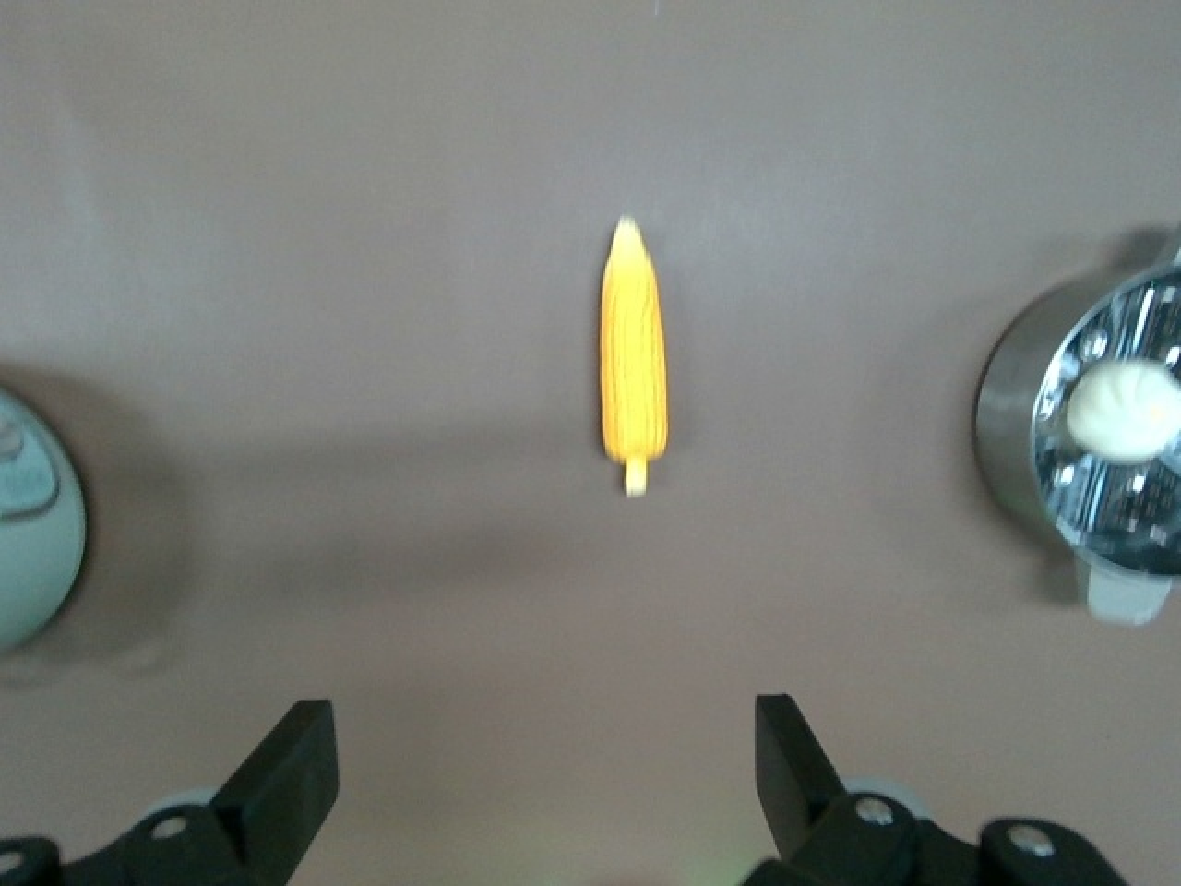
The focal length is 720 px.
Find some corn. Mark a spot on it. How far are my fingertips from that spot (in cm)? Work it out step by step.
Where the fingertips would meet: at (548, 705), depth: about 16.4 cm
Corn: at (633, 383), depth: about 53.1 cm
Ahead = object depth - fingertip depth = 53.1 - 16.4 = 36.7 cm
Right of the fingertips: about 3.9 cm
Down from the fingertips: about -10.6 cm
Distance = sqrt(ahead^2 + right^2 + down^2) = sqrt(36.7^2 + 3.9^2 + (-10.6)^2) = 38.4 cm
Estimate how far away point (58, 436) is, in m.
0.573
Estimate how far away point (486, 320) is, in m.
0.564
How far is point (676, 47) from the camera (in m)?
0.532
